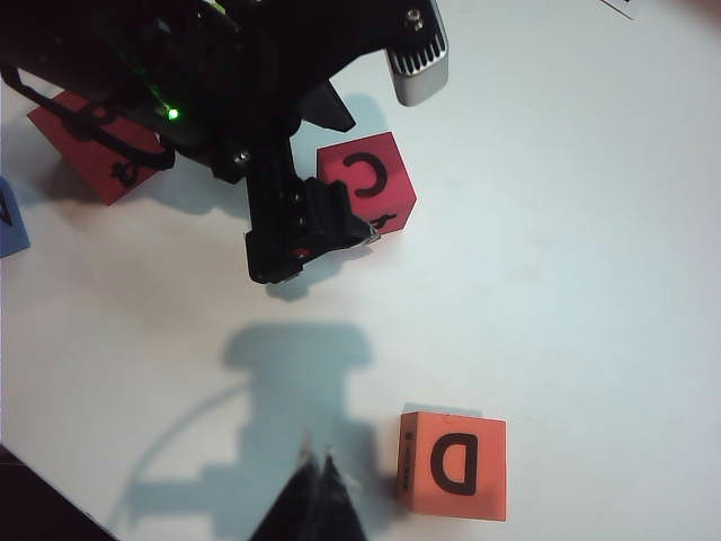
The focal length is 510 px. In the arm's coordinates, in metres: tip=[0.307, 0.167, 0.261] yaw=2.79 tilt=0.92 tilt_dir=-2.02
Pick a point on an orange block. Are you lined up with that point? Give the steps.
Orange block: at (452, 455)
Going straight down, the gripper lands at: (307, 463)
Offset right in the image ≈ 0.077 m
Offset up in the image ≈ 0.005 m
Image right, in the arm's axes = (cos(yaw), sin(yaw)) = (cos(2.79), sin(2.79)) = (-0.939, 0.344)
Image up, in the arm's axes = (-sin(yaw), cos(yaw)) = (-0.344, -0.939)
Move = offset right * image right + offset up * image up = 0.077 * (-0.939, 0.344) + 0.005 * (-0.344, -0.939) = (-0.074, 0.022) m
Target = tip + move = (0.307, 0.167) + (-0.074, 0.022) = (0.233, 0.189) m
Distance to move = sqrt((-0.074)^2 + 0.022^2) = 0.077 m
Lined up (within 0.02 m)? 0.077 >= 0.02, so no
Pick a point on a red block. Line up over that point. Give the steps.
Red block: at (368, 163)
Going straight down, the gripper lands at: (307, 463)
Offset right in the image ≈ 0.028 m
Offset up in the image ≈ 0.177 m
Image right, in the arm's axes = (cos(yaw), sin(yaw)) = (cos(2.79), sin(2.79)) = (-0.939, 0.344)
Image up, in the arm's axes = (-sin(yaw), cos(yaw)) = (-0.344, -0.939)
Move = offset right * image right + offset up * image up = 0.028 * (-0.939, 0.344) + 0.177 * (-0.344, -0.939) = (-0.087, -0.157) m
Target = tip + move = (0.307, 0.167) + (-0.087, -0.157) = (0.220, 0.010) m
Distance to move = sqrt((-0.087)^2 + (-0.157)^2) = 0.179 m
Already lined up (within 0.02 m)? 0.179 >= 0.02, so no
